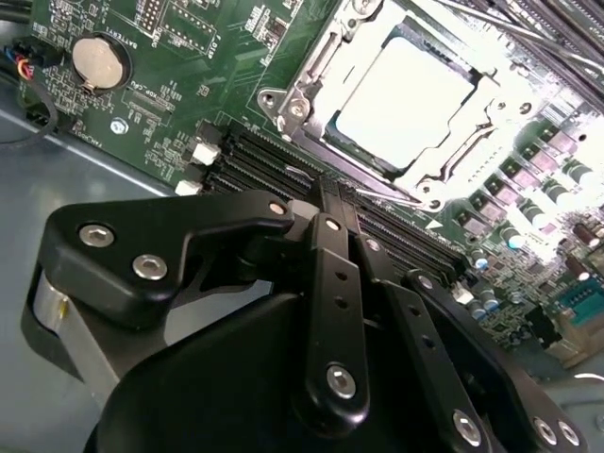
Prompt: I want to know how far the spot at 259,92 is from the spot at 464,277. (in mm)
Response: ~137 mm

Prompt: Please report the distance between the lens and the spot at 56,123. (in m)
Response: ~0.154 m

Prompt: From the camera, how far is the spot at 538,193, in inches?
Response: ~7.1 in

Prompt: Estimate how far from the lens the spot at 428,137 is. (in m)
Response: ~0.160 m

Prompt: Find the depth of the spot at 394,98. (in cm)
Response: ~15.0 cm

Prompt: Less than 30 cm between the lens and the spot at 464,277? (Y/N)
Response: Y

